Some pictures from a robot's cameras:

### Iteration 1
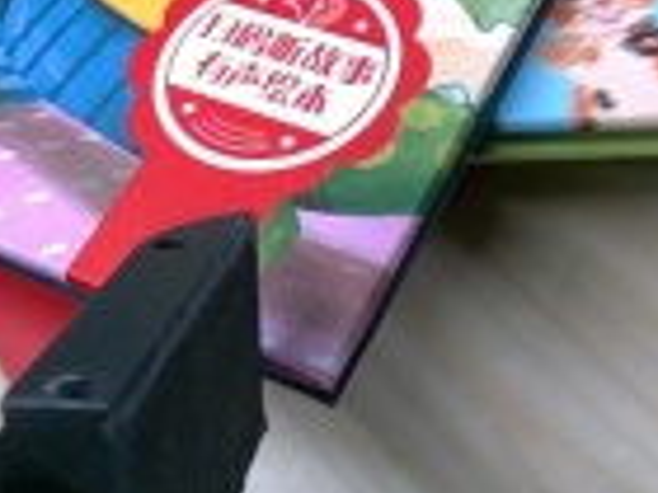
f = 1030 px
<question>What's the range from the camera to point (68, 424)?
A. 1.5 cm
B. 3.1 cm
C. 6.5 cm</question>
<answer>C</answer>
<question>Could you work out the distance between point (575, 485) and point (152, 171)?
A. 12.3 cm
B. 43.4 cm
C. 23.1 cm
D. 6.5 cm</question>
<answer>D</answer>

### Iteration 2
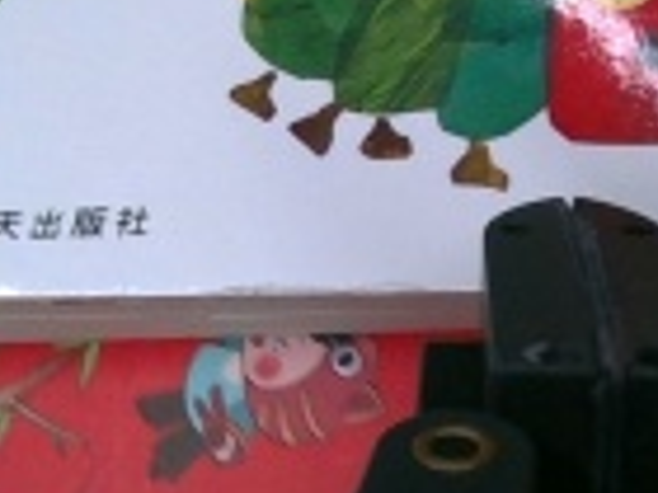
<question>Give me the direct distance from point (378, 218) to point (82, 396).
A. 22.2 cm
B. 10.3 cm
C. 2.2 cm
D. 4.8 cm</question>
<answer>D</answer>
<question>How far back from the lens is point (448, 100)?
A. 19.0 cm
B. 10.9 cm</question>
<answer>B</answer>
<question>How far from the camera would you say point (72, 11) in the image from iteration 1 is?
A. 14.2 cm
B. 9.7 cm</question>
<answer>A</answer>

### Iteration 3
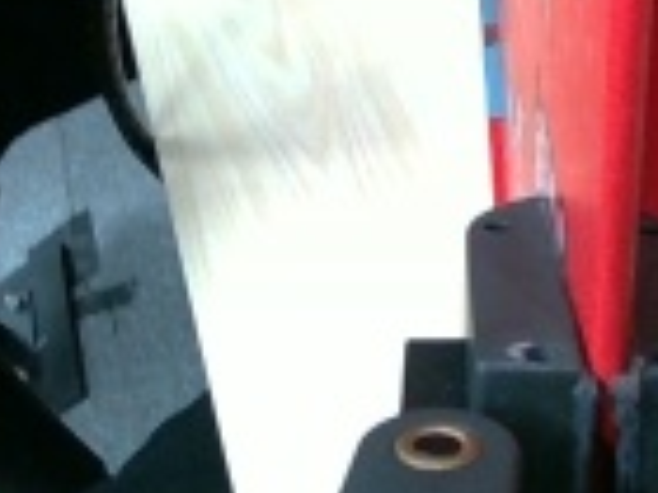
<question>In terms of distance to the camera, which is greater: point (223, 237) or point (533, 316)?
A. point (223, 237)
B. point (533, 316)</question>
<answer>A</answer>
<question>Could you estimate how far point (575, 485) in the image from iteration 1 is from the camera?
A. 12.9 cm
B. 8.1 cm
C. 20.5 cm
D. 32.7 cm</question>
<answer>A</answer>
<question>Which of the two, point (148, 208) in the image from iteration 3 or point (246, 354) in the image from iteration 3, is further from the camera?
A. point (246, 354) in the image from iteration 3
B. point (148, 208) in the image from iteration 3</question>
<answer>B</answer>
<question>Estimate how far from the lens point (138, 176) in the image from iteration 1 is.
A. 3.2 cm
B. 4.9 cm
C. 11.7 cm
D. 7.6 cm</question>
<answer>C</answer>
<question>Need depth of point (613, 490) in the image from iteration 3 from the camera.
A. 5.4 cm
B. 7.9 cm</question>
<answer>B</answer>
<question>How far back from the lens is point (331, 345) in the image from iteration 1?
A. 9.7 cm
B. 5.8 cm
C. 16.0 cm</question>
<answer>A</answer>
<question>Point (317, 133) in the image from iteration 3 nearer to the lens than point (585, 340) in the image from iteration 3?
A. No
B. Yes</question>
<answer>A</answer>
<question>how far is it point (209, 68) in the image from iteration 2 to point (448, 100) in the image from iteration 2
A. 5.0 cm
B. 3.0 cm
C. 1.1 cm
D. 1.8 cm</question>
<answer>B</answer>
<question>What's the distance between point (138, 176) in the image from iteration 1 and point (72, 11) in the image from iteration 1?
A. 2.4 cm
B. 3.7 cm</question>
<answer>B</answer>
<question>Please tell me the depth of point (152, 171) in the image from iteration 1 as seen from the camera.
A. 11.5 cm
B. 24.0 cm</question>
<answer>A</answer>
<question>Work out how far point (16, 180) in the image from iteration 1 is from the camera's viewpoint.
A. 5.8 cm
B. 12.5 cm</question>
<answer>B</answer>
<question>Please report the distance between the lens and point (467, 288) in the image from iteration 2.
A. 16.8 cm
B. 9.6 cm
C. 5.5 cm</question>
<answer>B</answer>
